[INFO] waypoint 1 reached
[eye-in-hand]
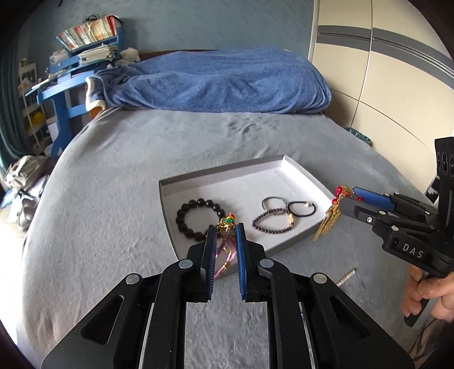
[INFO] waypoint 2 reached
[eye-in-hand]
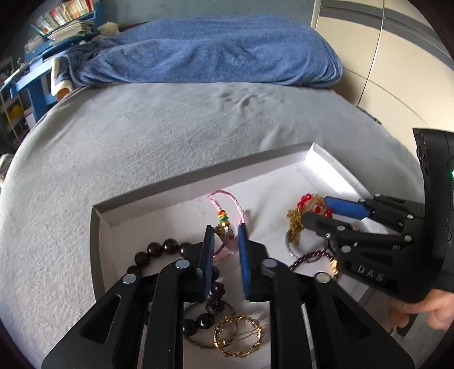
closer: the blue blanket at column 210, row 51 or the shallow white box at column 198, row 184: the shallow white box
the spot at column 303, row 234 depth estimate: 6.6 inches
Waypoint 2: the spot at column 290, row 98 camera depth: 19.7 inches
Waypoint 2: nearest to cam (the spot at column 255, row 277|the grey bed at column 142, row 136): the spot at column 255, row 277
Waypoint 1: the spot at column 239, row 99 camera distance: 31.4 inches
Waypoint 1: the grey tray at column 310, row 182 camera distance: 13.4 inches
